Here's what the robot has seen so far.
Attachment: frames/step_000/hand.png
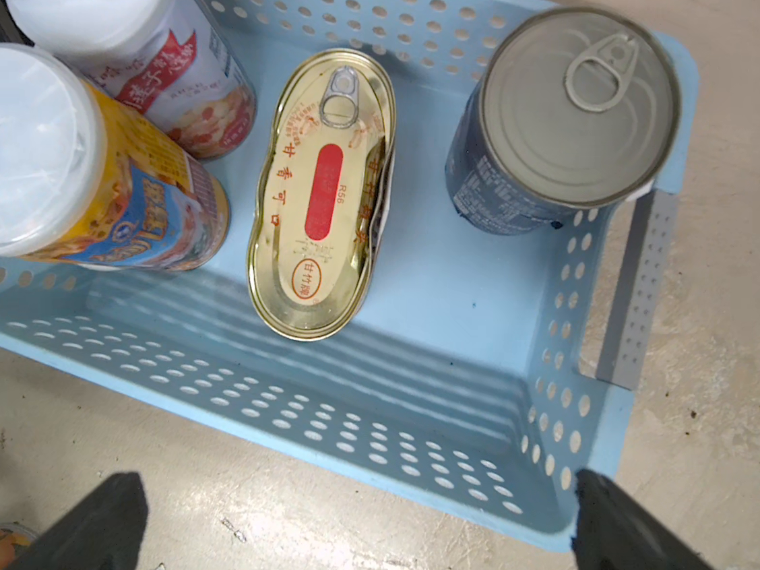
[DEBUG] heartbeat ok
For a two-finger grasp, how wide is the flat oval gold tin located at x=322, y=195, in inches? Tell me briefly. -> Around 2.7 in across.
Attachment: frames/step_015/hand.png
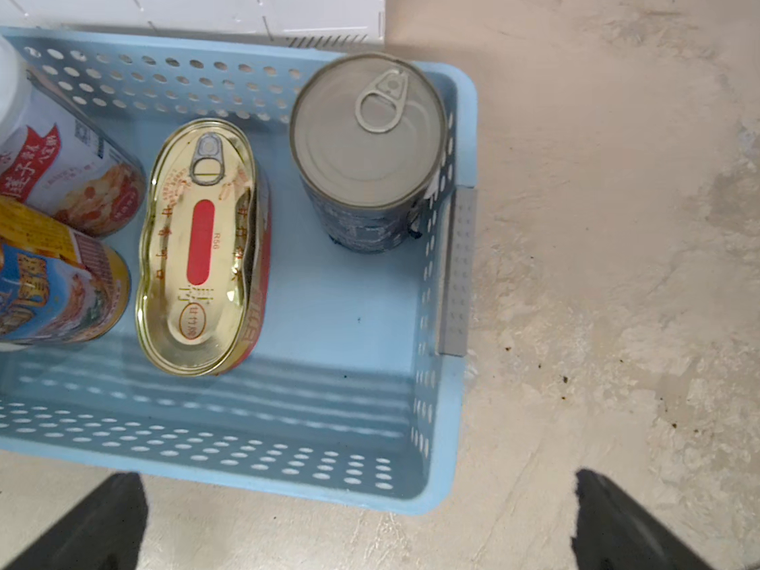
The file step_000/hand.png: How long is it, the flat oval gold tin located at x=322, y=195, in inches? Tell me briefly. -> 5.9 in end to end.
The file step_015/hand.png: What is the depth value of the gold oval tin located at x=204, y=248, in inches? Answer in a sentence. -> I'd estimate 10.8 in.
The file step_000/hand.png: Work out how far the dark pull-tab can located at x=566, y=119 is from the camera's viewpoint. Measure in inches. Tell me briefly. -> 7.0 in, roughly.
